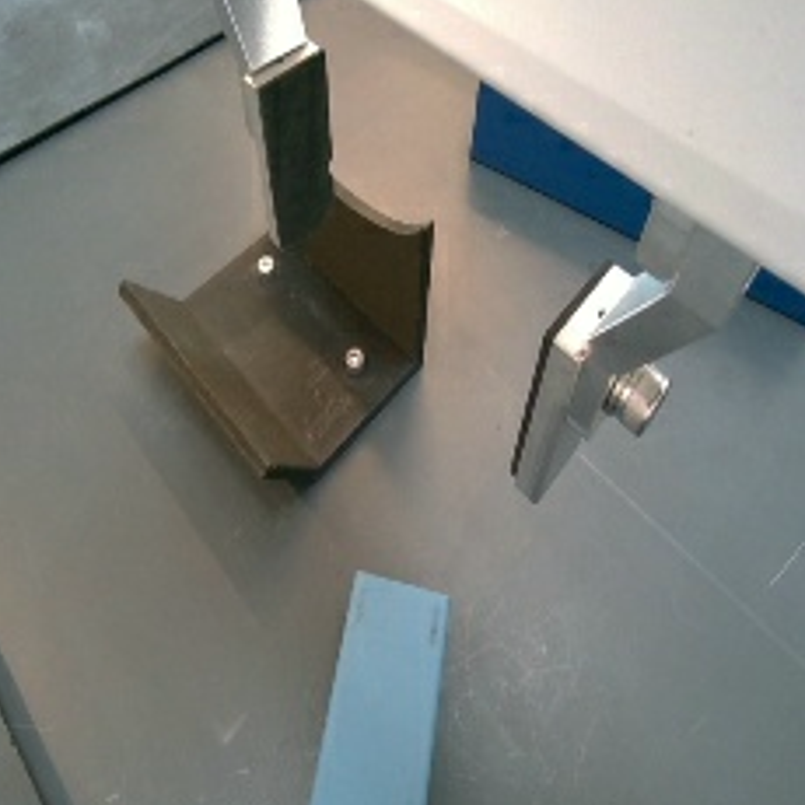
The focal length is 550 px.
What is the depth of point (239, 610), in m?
0.24
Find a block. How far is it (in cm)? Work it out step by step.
Location: (372, 785)
Opposite edges: (327, 725), (431, 738)
Span in pixels = sqrt((431 - 327)^2 + (738 - 725)^2) = 105 px
Physical span: about 3.8 cm
Distance from the camera = focal length * physical span / span in pixels = 550 * 3.8 / 105 = 19.9 cm
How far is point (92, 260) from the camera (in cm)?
33.8
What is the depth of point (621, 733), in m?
0.22
